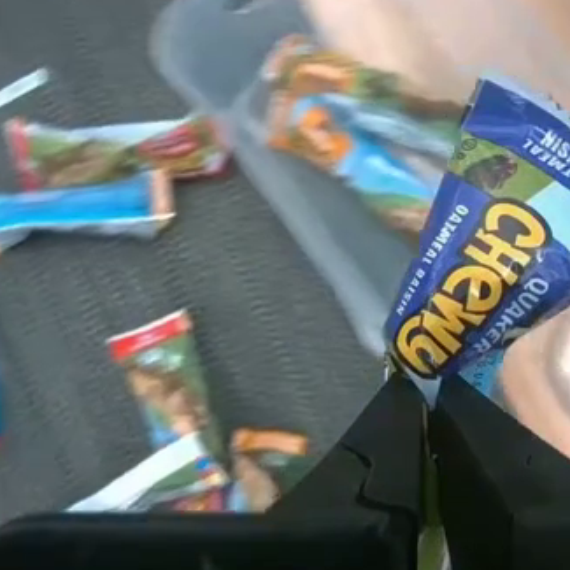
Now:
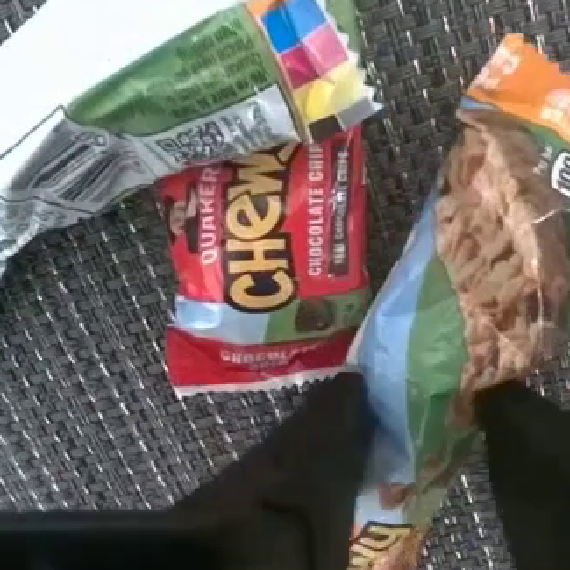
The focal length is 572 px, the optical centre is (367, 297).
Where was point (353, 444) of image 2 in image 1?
on the gripper
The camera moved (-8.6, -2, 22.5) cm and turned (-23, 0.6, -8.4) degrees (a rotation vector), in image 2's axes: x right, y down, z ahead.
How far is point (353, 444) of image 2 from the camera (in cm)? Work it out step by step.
Same point in image 1: it moves with the camera, so can't triangulate
Depth ≈ 8.6 cm
